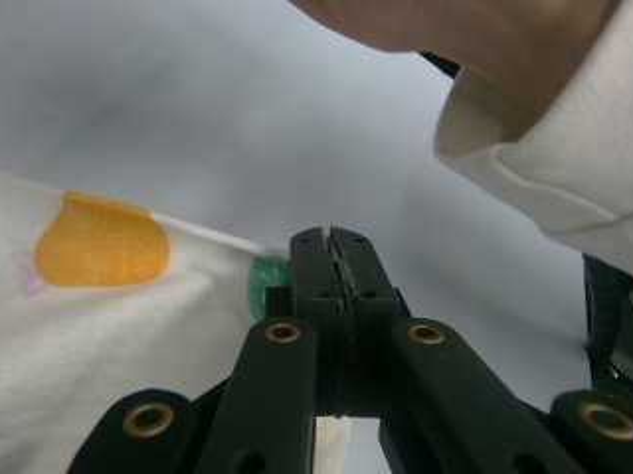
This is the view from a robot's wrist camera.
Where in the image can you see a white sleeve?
[604, 129]

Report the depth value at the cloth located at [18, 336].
10.6 cm.

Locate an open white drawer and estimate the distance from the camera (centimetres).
Not visible.

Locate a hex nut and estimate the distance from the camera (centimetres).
No hex nut in view.

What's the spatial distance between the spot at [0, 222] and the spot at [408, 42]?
12.7 cm.

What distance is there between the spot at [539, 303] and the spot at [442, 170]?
8.3 cm.

